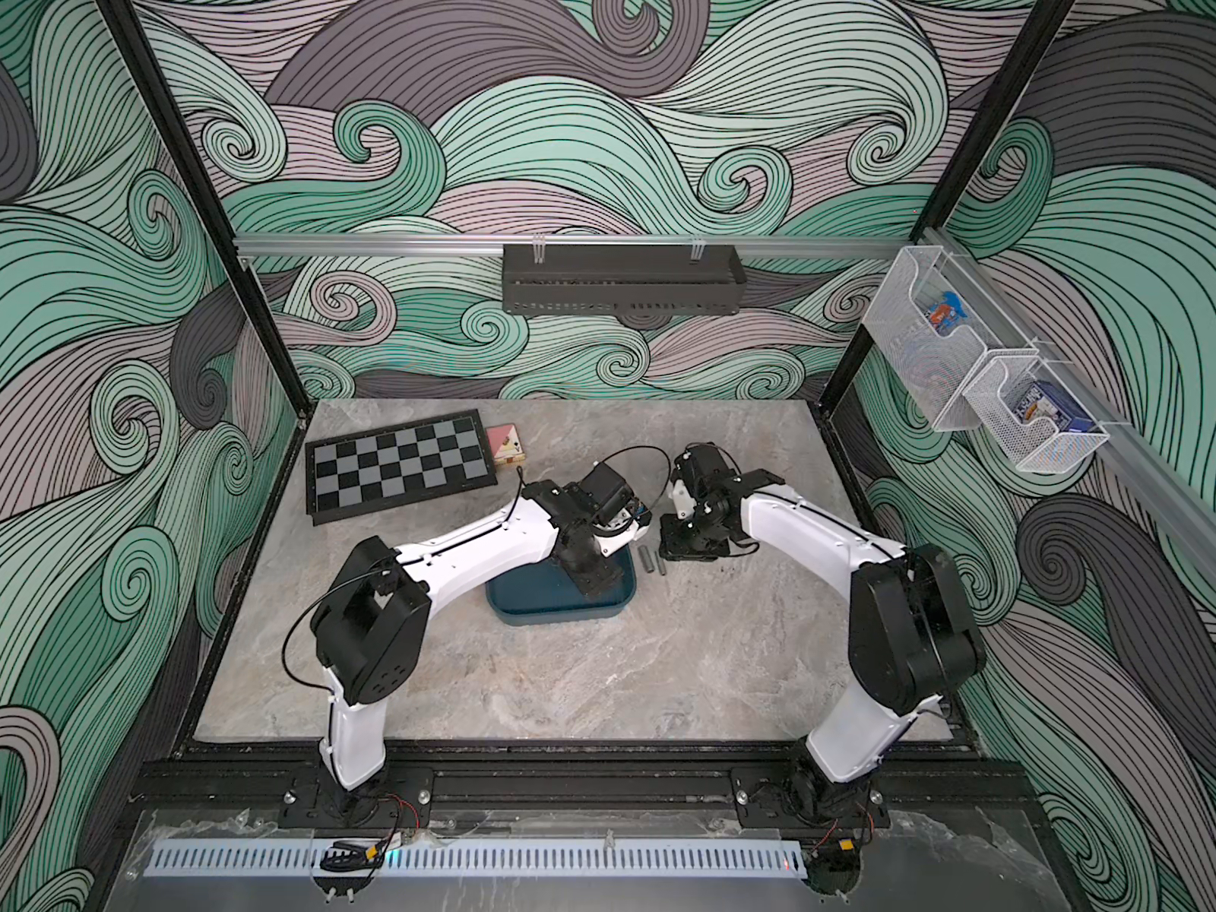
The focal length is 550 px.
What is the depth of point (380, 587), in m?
0.533
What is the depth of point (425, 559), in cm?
50.7
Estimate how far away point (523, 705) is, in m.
0.830
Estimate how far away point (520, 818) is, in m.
0.733
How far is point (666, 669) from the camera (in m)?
0.867
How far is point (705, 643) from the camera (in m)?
0.893
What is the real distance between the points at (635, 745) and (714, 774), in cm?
11.2
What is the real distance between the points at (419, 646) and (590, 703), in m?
0.432
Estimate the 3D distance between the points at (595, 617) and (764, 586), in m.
0.303
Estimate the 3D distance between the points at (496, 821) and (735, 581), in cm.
52.8
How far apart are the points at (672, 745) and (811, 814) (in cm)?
19.9
